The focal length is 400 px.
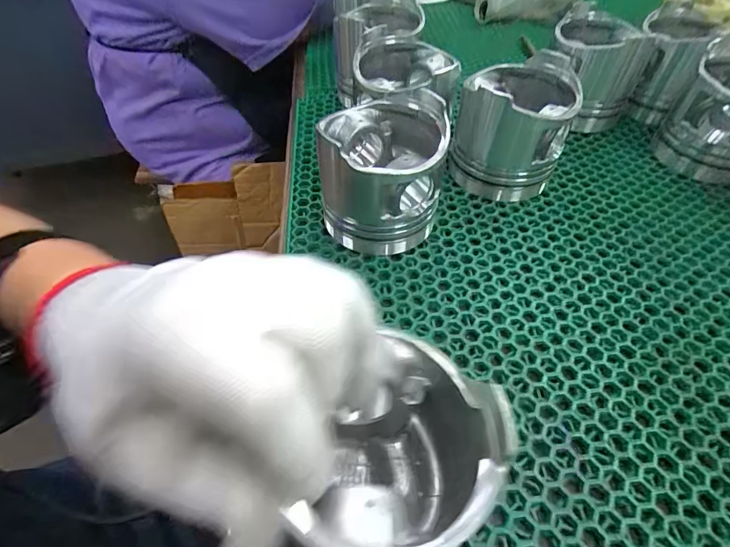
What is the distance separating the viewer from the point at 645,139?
402 mm

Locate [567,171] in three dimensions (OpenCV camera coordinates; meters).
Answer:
(0.185, -0.094, 0.368)

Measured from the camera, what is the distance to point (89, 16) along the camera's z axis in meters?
0.614

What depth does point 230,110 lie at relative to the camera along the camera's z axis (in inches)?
26.77

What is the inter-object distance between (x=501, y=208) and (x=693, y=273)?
5.68 inches

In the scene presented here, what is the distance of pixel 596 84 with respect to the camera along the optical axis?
1.251 ft

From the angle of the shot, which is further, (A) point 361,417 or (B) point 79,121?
(B) point 79,121

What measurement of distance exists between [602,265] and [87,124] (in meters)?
1.290

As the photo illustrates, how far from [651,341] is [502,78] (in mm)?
236

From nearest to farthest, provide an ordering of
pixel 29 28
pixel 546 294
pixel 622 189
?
pixel 546 294 → pixel 622 189 → pixel 29 28

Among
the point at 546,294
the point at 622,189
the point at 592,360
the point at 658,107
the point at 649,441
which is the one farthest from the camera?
the point at 658,107

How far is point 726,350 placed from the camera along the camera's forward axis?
253 mm

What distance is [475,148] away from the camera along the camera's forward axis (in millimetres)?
338

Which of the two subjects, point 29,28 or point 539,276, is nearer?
point 539,276

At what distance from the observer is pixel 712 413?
22.7 cm

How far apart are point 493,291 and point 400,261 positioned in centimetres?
7.0

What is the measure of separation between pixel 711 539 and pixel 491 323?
14.4cm

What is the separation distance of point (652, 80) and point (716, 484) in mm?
378

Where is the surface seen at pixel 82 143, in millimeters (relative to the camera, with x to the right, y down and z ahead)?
(-800, -370, 1145)

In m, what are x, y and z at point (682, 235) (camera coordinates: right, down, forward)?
(0.252, -0.030, 0.319)

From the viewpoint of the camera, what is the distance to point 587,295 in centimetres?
28.1

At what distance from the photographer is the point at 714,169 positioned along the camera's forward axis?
363mm

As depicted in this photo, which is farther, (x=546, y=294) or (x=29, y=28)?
(x=29, y=28)
